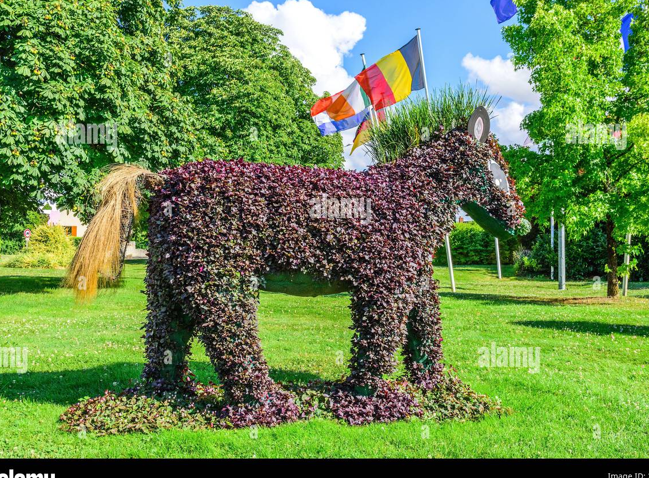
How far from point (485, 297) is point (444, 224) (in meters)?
13.8

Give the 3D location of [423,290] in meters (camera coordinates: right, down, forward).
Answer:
(1.21, 0.63, 6.08)

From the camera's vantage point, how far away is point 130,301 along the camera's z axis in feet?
56.2

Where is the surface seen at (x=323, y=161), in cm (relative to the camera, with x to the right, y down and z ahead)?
(-6, -475, 3060)

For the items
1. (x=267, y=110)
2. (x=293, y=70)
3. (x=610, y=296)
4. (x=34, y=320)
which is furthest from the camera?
(x=293, y=70)

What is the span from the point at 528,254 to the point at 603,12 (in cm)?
1627

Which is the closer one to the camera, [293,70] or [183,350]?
[183,350]

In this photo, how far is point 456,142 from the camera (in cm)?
617

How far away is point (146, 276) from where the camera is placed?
584cm

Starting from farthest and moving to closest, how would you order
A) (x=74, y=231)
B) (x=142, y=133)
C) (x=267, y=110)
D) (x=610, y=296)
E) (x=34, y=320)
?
(x=74, y=231) > (x=267, y=110) > (x=610, y=296) > (x=142, y=133) > (x=34, y=320)

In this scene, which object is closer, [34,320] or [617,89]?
[34,320]

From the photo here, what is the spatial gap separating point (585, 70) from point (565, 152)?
263cm

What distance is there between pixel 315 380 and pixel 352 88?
46.7 feet

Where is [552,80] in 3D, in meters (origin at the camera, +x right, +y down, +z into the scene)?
(7.20, -5.00, 15.58)

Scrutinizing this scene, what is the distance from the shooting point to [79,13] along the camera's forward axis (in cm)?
1410

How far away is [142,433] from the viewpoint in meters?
5.33

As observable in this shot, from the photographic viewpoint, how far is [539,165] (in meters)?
17.3

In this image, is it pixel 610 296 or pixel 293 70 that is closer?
pixel 610 296

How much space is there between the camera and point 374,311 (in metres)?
5.60

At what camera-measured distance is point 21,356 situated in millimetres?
8823

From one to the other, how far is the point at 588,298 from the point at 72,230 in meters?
49.0

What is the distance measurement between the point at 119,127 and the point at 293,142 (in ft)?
47.2

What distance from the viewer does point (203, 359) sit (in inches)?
353
